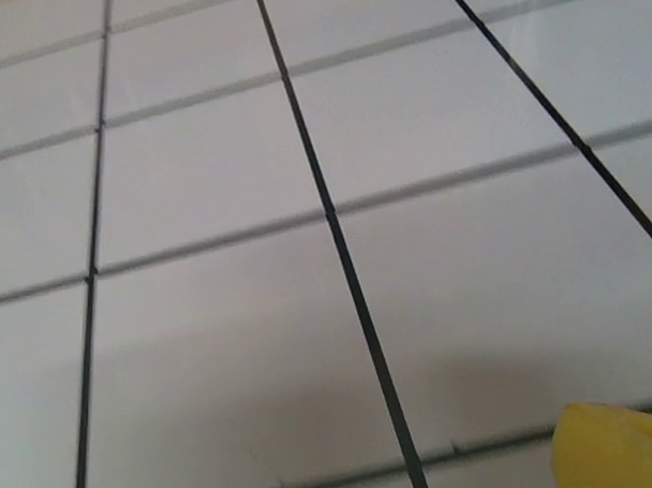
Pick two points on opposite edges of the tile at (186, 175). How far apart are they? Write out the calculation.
Physical size ~ 9.4 cm
Edges: (103, 198), (301, 145)
Apparent size = sqrt((301 - 103)**2 + (198 - 145)**2) = 205 px
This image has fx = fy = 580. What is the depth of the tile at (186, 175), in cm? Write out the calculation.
Depth = focal length * physical size / apparent size = 580 * 9.4 / 205 = 26.6 cm
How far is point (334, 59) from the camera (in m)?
0.296
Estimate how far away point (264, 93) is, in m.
0.291
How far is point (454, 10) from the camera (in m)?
0.300
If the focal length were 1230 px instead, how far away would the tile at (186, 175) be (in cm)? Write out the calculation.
Depth = focal length * physical size / apparent size = 1230 * 9.4 / 205 = 56.4 cm
